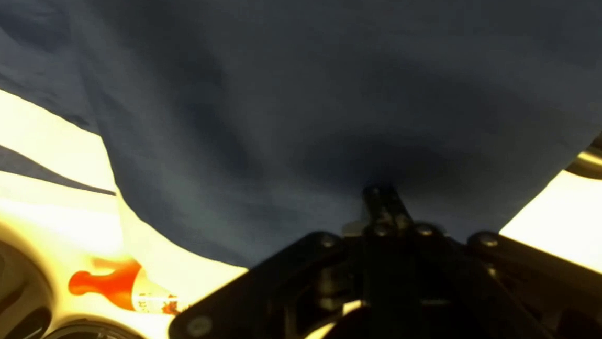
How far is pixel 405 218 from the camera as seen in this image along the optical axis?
138 millimetres

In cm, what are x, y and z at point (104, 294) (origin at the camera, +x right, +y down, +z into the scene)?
(-13.0, 8.3, 25.7)

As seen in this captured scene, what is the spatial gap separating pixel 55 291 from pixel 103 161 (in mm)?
140

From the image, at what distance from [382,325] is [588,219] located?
178 millimetres

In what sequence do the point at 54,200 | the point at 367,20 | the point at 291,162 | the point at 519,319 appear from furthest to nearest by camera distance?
the point at 54,200, the point at 291,162, the point at 367,20, the point at 519,319

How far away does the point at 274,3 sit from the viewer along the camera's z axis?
5.33 inches

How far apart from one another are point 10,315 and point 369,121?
286 mm

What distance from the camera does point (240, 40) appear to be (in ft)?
0.48

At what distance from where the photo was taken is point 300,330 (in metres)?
0.11

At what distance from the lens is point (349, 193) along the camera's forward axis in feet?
0.57

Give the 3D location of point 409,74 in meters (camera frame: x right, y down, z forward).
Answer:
(0.040, -0.035, 0.142)

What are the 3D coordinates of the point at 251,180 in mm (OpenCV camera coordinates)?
(-23, 5, 179)

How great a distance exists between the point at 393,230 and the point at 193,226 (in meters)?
0.11

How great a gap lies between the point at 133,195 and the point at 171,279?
0.06 meters

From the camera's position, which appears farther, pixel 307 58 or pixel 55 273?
pixel 55 273

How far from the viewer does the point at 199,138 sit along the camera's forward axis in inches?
6.72

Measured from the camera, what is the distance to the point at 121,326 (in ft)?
1.01

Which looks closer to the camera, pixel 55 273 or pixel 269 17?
pixel 269 17

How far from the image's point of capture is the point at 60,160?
24.9cm

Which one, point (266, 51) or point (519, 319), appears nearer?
point (519, 319)

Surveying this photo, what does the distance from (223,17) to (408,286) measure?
11.2 centimetres

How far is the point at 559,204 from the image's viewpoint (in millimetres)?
195

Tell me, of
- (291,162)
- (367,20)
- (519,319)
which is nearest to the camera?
(519,319)
